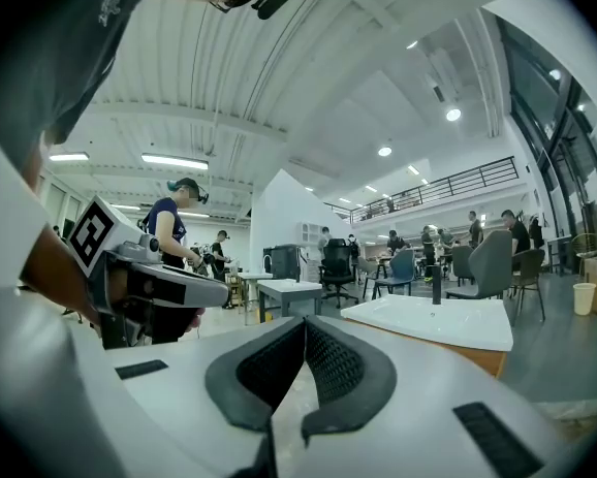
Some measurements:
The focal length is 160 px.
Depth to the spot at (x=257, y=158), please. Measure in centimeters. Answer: The spot at (x=257, y=158) has a depth from the camera of 273.9 cm.
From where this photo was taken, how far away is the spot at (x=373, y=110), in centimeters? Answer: Relative to the camera, the spot at (x=373, y=110) sits at a depth of 359.7 cm.
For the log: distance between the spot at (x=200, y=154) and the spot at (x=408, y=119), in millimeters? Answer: As the crow flies, the spot at (x=200, y=154) to the spot at (x=408, y=119) is 6018 mm.
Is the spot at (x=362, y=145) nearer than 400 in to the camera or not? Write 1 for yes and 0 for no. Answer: 1
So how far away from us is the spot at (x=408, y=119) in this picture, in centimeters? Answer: The camera sees the spot at (x=408, y=119) at a depth of 365.2 cm.
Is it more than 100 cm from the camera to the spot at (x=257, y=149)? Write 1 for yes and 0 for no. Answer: 1
